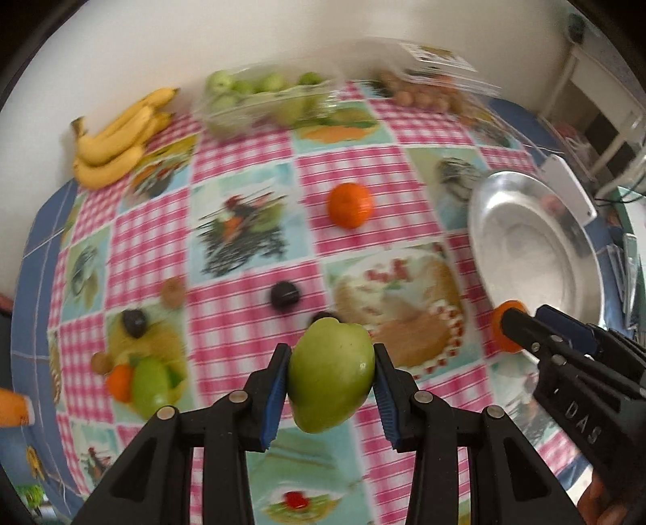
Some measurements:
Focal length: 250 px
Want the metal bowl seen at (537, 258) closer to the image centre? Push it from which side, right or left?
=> right
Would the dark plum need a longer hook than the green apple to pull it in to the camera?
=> yes
